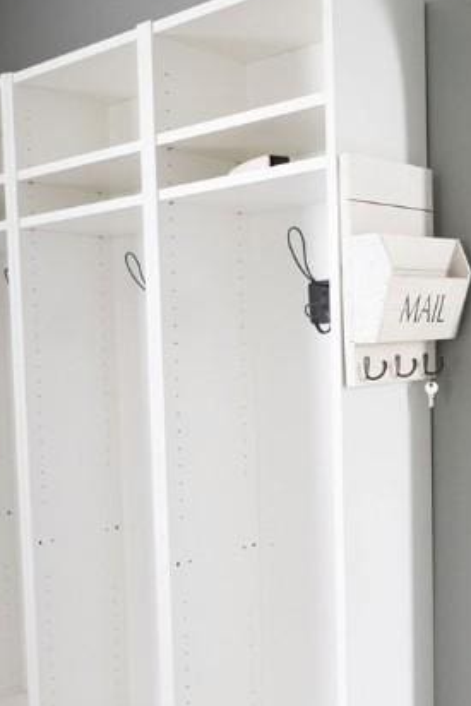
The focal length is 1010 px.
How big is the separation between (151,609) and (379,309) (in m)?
1.18

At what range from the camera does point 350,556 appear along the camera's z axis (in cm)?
180

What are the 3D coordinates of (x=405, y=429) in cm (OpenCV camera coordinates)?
(32, 15, 195)

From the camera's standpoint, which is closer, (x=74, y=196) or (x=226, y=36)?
(x=226, y=36)

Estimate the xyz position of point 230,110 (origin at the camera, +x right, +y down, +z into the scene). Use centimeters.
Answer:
(-1, -54, 231)

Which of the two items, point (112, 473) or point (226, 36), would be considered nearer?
point (226, 36)

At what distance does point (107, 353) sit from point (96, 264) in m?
0.23

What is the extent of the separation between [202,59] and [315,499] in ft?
3.22

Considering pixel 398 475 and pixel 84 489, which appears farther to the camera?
pixel 84 489

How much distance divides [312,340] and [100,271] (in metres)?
0.64

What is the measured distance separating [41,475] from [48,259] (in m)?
0.52

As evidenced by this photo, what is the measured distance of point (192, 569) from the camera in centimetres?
213

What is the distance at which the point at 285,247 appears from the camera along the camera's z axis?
226 centimetres

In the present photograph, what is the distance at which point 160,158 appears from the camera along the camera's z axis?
210 cm

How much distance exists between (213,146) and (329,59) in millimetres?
427

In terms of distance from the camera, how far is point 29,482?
7.77ft

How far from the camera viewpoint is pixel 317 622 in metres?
2.21

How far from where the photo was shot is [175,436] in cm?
211

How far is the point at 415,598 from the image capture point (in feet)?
6.45

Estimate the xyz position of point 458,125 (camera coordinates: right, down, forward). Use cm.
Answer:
(42, -43, 199)

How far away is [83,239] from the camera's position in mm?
2519
